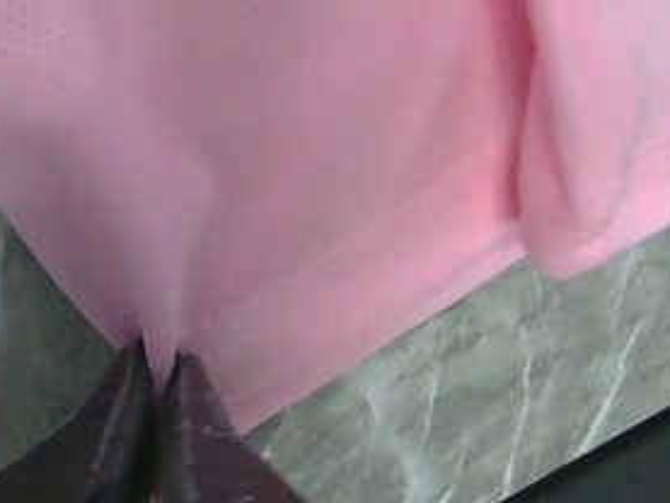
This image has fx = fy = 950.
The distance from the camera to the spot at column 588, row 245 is 18.0 cm.
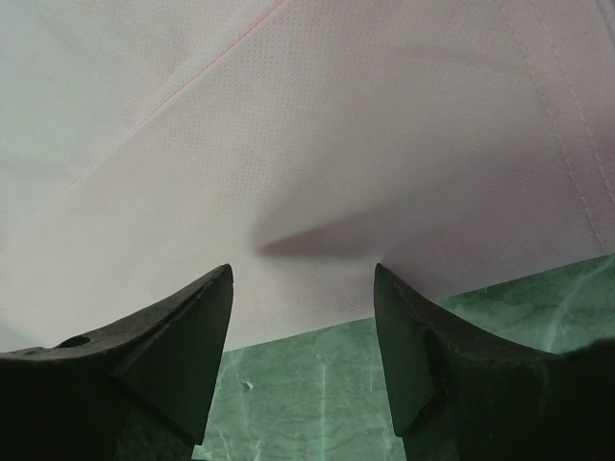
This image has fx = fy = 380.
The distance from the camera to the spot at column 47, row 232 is 21.8 cm.
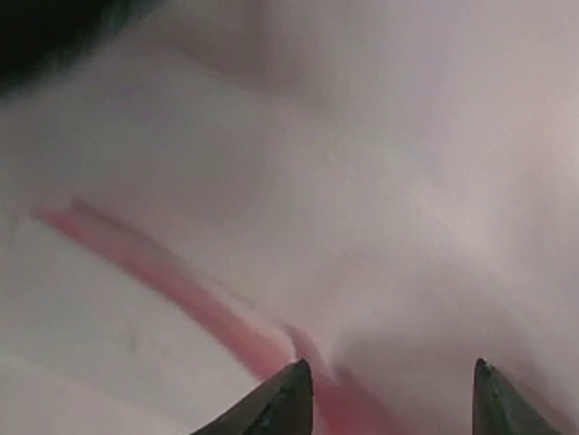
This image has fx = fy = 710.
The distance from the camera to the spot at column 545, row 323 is 15.1 cm.
